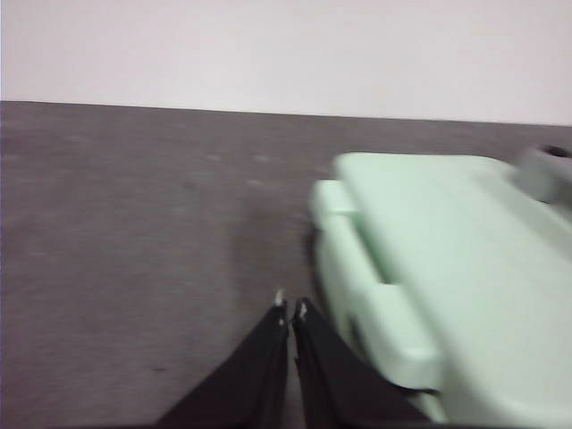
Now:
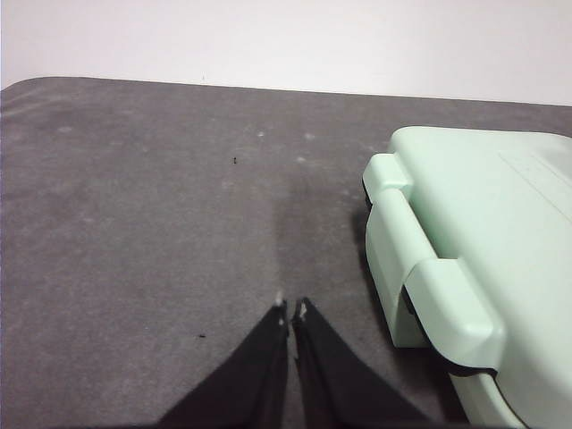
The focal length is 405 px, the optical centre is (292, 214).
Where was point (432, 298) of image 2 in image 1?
[376, 322]
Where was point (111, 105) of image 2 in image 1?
[56, 130]
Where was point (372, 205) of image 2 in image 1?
[321, 231]
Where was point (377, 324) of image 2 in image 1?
hidden
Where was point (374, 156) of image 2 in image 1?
[320, 184]
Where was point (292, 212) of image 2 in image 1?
[247, 237]
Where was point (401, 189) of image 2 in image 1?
[348, 215]
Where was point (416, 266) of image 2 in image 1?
[363, 292]
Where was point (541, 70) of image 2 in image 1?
[473, 91]
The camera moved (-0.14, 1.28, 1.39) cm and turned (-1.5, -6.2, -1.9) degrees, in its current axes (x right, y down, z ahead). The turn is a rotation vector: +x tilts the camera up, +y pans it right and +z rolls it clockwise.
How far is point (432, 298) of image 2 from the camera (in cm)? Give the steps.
Match in image 1: (376, 322)
Lens distortion: small
With the camera's turn undone = (376, 322) rotated by (1.5, 6.2, 1.9) degrees = (419, 317)
Disparity in y = 317 - 298 = 19 px
Pixels from centre = 317 - 214 = 103 px
Depth = (focal length * move down - pixels from centre * move ahead) / disparity = (405 * 1.28 - 103 * 1.39) / 19 = (518.4 - 143.17) / 19 = 375.23 / 19 = 19.7 cm
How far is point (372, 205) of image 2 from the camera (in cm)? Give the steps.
Match in image 1: (321, 231)
Lens distortion: small
With the camera's turn undone = (321, 231) rotated by (1.5, 6.2, 1.9) degrees = (365, 222)
Disparity in y = 222 - 205 = 17 px
Pixels from centre = 222 - 214 = 8 px
Depth = (focal length * move down - pixels from centre * move ahead) / disparity = (405 * 1.28 - 8 * 1.39) / 17 = (518.4 - 11.12) / 17 = 507.28 / 17 = 29.8 cm
